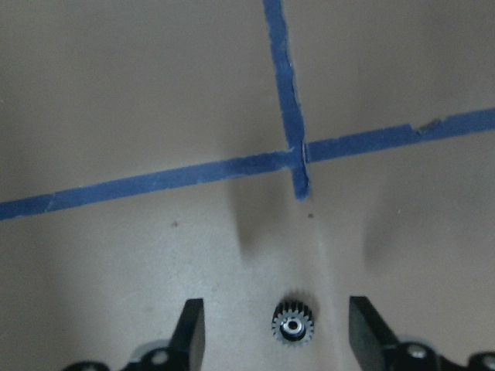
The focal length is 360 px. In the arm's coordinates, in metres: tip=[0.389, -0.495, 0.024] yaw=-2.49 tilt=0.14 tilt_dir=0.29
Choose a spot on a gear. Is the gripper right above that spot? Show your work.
Gear: pixel (292, 324)
Spot straight below the gripper: (279, 289)
Error right in the picture ~ 0.007 m
Error up in the picture ~ -0.018 m
Picture right, in the arm's axes = (cos(yaw), sin(yaw)) = (cos(-2.49), sin(-2.49)) = (-0.795, -0.606)
Picture up, in the arm's axes = (-sin(yaw), cos(yaw)) = (0.606, -0.795)
Move = error right * picture right + error up * picture up = 0.007 * (-0.795, -0.606) + (-0.018) * (0.606, -0.795) = (-0.016, 0.010) m
Goal = tip + move = (0.389, -0.495) + (-0.016, 0.010) = (0.373, -0.485) m
Distance to move = sqrt((-0.016)**2 + 0.010**2) = 0.019 m
Lined up (within 0.02 m)? 0.019 < 0.02, so yes
